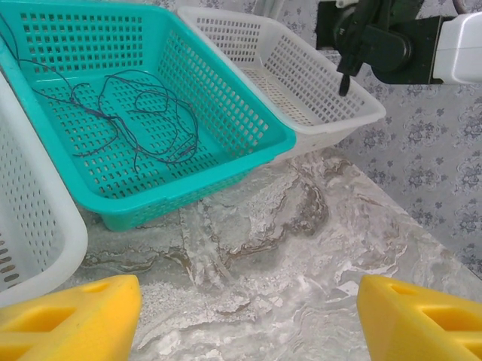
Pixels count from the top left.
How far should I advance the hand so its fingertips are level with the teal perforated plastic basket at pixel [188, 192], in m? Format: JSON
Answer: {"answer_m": 0.161}
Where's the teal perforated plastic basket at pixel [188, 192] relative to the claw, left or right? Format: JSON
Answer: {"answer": "left"}
